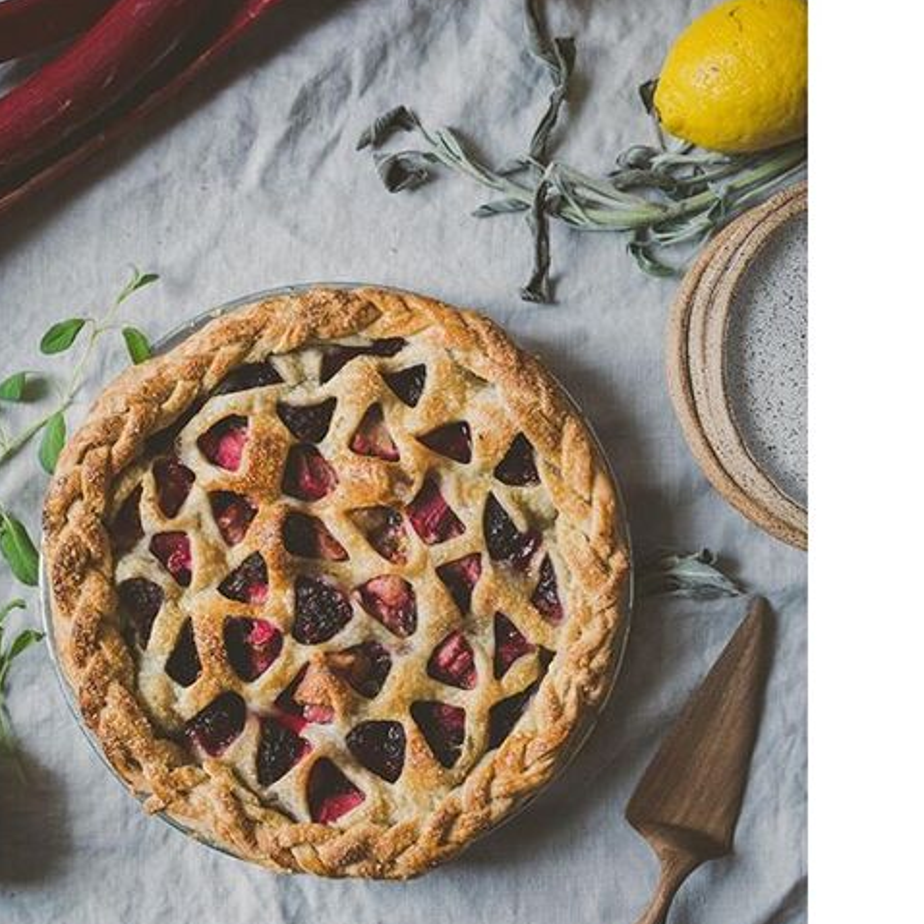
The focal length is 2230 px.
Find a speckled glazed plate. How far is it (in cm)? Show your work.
Location: (749, 366)
Endpoints: (745, 215), (752, 520)
Apparent span = √((752 − 745)² + (520 − 215)²) = 305 px
Physical span ≈ 13.0 cm
Depth = focal length × physical span / apparent span = 2230 × 13.0 / 305 = 95.0 cm
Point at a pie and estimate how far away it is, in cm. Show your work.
Location: (339, 578)
Endpoints: (316, 288), (356, 874)
Apparent span = √((356 − 316)² + (874 − 288)²) = 587 px
Physical span ≈ 24.7 cm
Depth = focal length × physical span / apparent span = 2230 × 24.7 / 587 = 93.8 cm
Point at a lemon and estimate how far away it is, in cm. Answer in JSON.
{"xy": [739, 74], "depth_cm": 92.2}
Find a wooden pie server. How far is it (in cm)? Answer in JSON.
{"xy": [691, 805], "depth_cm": 97.8}
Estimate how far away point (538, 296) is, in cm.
98.4
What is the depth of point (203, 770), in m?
0.935
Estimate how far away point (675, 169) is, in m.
0.979
